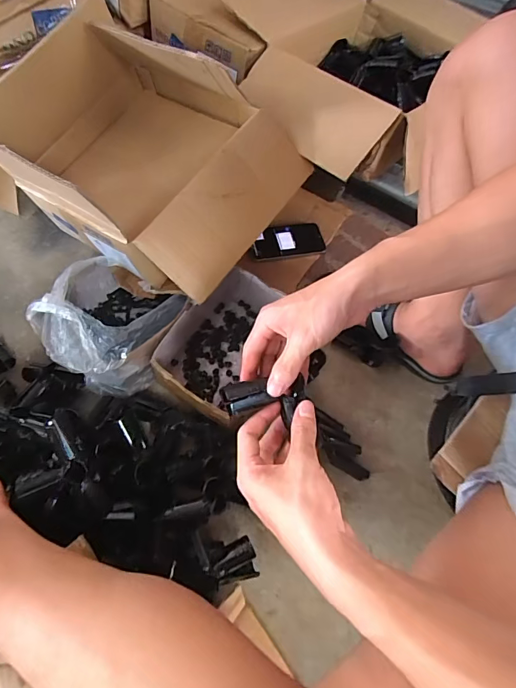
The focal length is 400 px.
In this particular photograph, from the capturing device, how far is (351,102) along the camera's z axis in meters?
0.635

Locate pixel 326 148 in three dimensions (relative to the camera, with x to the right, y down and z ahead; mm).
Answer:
(108, -323, 632)

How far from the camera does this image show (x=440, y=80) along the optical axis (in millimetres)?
419

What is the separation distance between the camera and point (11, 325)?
2.131 ft

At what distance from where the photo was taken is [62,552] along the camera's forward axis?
404mm

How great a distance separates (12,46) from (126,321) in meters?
0.539

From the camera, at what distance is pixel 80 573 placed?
38.2 cm

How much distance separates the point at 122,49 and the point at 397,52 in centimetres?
54.1

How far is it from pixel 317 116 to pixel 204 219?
27.2 centimetres

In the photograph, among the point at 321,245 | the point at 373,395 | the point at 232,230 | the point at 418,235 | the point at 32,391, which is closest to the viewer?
the point at 418,235

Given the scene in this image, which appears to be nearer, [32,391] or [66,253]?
[32,391]

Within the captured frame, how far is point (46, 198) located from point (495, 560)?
684 mm

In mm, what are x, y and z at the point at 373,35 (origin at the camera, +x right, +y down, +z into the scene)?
(246, -669, 809)

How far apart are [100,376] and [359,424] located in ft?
1.294

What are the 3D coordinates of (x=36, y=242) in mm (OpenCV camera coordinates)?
(-443, -205, 722)

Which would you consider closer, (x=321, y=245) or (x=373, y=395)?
(x=373, y=395)

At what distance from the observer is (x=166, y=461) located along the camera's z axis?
574 millimetres

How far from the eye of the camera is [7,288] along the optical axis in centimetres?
67.8

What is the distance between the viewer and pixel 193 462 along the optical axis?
0.572m

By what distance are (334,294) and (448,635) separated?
0.795ft

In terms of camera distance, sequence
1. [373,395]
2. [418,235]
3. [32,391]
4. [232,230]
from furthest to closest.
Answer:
[373,395] > [232,230] > [32,391] > [418,235]

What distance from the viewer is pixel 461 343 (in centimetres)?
61.7

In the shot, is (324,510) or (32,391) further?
(32,391)
